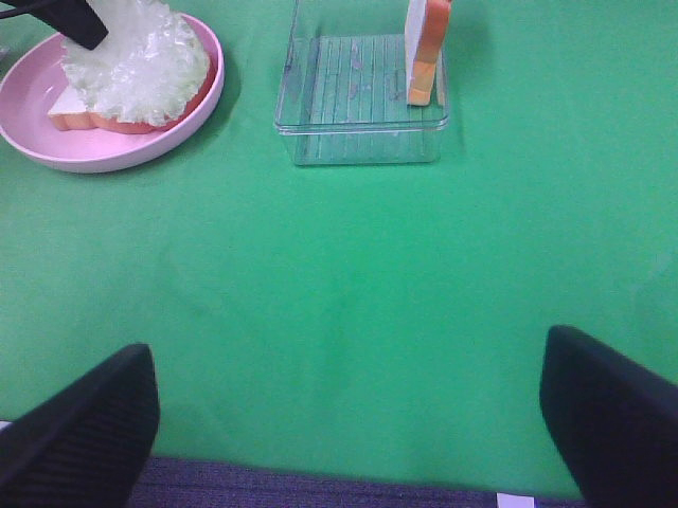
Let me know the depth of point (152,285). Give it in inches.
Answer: 15.0 inches
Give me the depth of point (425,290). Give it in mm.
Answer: 358 millimetres
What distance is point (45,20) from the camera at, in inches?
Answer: 15.4 inches
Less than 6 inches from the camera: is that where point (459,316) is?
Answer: no
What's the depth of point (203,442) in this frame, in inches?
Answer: 12.4 inches
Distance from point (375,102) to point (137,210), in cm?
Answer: 21.9 centimetres
